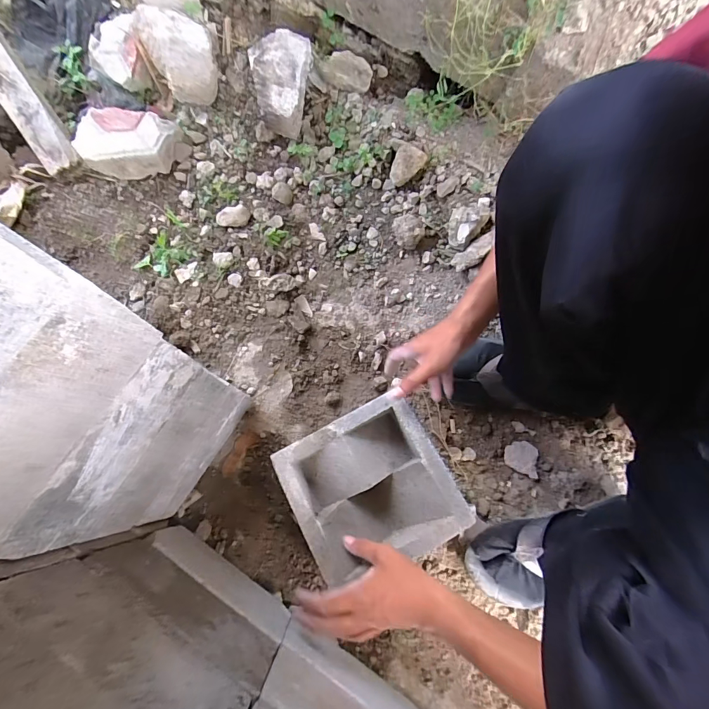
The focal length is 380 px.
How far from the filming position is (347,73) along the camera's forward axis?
2.268 ft

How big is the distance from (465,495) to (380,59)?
2.548ft

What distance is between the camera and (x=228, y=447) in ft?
1.932

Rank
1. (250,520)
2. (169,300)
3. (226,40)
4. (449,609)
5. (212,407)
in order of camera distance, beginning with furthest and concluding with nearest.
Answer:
(226,40) → (169,300) → (250,520) → (212,407) → (449,609)

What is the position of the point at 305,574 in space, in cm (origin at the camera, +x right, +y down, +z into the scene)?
(-7.1, 31.9, 54.5)

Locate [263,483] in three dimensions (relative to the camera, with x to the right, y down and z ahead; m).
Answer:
(-0.141, 0.200, 0.583)

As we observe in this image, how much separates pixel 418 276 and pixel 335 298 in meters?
0.153

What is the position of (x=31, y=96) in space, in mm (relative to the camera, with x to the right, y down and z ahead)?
(-551, -441, 642)

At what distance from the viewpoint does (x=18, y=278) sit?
18.4 centimetres

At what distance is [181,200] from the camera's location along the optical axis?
68.5cm

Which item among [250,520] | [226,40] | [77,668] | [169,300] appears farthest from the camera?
[226,40]

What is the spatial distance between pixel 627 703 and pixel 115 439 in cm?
37.2

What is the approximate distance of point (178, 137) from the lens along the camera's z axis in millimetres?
692

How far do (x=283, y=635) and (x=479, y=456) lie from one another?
364mm

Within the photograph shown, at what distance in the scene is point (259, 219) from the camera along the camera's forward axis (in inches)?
26.54

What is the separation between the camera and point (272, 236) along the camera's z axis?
2.174 feet

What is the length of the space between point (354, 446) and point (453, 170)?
512mm

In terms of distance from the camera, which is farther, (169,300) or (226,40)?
(226,40)

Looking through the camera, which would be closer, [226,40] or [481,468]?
[481,468]

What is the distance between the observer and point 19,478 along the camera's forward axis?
254mm

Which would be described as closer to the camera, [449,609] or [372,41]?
[449,609]

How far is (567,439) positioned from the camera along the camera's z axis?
0.602m

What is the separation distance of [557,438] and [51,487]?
64.1 cm
